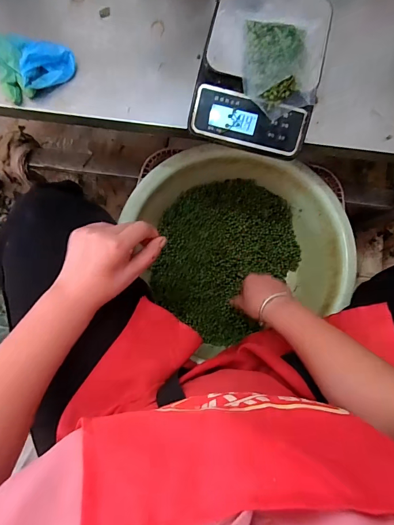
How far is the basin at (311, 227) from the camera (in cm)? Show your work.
Endpoints: (139, 182), (356, 283)
Real span ≈ 42.7 cm
Apparent span = sqrt((356 - 139)^2 + (283 - 182)^2) = 239 px
Focal length ≈ 350 px
Distance = focal length * real span / apparent span = 350 * 42.7 / 239 = 62.5 cm
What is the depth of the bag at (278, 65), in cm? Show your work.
Endpoints: (273, 22), (273, 121)
Real span ≈ 11.9 cm
Apparent span = 121 - 22 = 99 px
Distance = focal length * real span / apparent span = 350 * 11.9 / 99 = 42.1 cm
